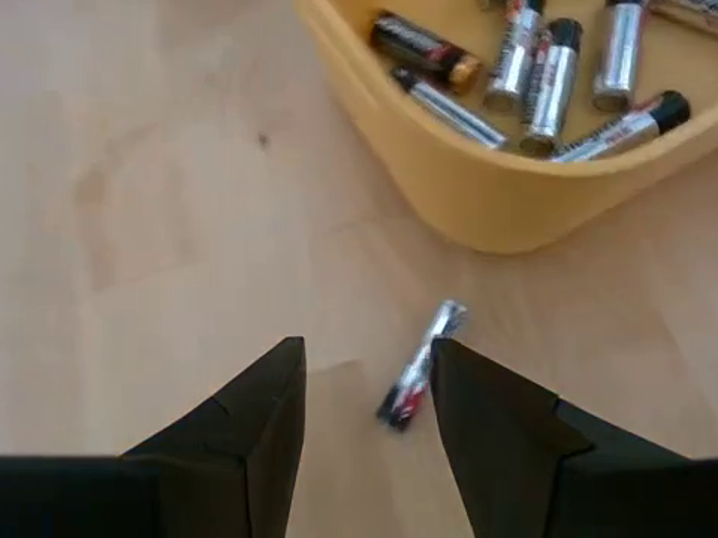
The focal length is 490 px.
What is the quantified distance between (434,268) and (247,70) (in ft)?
0.375

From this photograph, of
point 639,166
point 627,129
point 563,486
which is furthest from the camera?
point 627,129

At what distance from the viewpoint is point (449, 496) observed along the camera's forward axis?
0.139 m

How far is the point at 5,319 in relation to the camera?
0.173 m

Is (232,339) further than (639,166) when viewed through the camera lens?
Yes

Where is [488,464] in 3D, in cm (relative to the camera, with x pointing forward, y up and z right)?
(7.8, -3.1, 2.1)

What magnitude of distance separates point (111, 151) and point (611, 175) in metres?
0.182

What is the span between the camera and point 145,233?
0.585 feet

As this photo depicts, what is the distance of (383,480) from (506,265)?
0.077m

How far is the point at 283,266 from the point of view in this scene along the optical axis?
168mm

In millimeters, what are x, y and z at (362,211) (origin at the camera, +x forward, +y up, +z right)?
(172, 20, 1)

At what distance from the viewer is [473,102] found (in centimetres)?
18.1

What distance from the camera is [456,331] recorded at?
15.4 cm

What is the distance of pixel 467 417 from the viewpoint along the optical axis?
86 mm

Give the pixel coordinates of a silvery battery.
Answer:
[422, 383]

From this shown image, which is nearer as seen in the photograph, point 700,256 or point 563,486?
point 563,486

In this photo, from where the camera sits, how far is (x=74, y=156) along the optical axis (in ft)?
0.637

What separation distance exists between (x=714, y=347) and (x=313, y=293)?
12.1 cm
